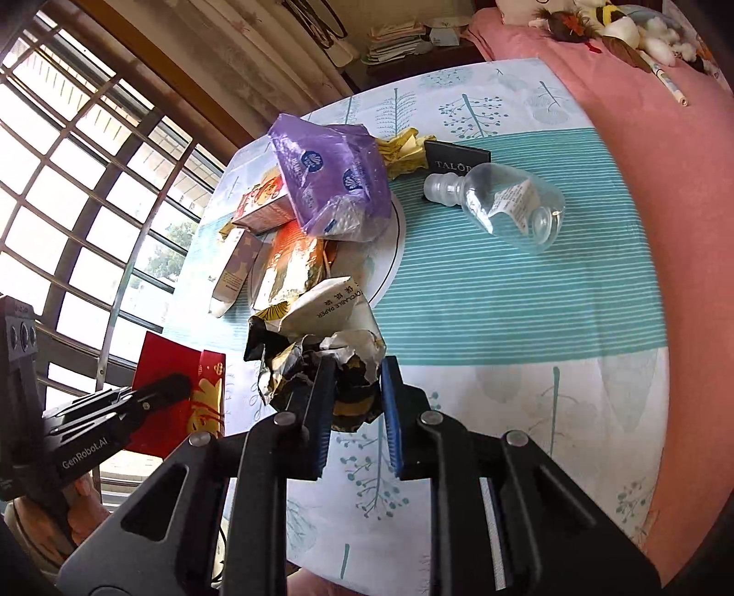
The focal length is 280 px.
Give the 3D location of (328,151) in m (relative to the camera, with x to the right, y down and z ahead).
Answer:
(-0.029, -0.119, 0.230)

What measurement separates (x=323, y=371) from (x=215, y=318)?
0.323m

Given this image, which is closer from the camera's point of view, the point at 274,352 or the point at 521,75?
the point at 274,352

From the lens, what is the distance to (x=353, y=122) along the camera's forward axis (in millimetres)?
404

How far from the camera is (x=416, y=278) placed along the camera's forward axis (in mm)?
242

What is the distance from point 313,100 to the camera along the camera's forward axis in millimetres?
920

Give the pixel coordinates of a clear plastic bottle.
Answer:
(509,206)

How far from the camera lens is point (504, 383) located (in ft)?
0.574

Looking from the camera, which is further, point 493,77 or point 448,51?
point 448,51

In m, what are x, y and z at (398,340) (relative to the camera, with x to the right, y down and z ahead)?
(0.031, 0.045, 0.228)

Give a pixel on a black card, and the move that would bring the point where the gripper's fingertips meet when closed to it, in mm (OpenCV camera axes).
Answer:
[453,158], offset (82, -151, 96)

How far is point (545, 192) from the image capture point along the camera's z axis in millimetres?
175

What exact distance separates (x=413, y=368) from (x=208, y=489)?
7.17 inches

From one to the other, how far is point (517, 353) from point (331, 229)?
0.619 ft

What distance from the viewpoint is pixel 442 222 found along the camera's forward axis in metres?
0.252

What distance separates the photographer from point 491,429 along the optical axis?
165 mm

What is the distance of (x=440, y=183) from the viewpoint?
0.760ft

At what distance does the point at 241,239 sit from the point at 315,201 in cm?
14.4

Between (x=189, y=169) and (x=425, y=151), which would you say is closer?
(x=425, y=151)
